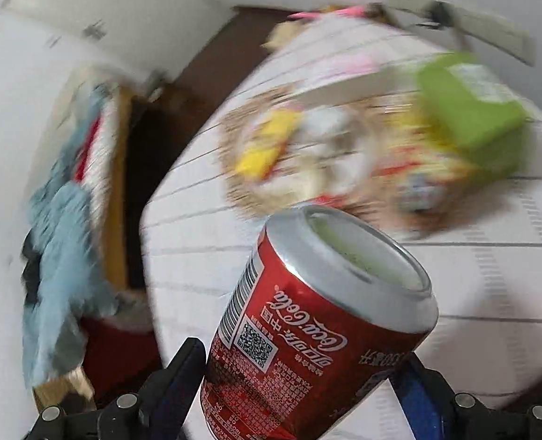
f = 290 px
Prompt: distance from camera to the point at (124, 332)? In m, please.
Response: Around 0.843m

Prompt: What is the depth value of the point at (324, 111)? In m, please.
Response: Around 0.285m

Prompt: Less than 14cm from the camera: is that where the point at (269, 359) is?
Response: Yes

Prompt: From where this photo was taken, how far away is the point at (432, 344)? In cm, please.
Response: Around 17.5cm

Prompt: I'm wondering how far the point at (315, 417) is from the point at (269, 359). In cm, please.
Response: Around 2.7cm

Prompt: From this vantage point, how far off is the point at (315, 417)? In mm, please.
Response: Around 78mm

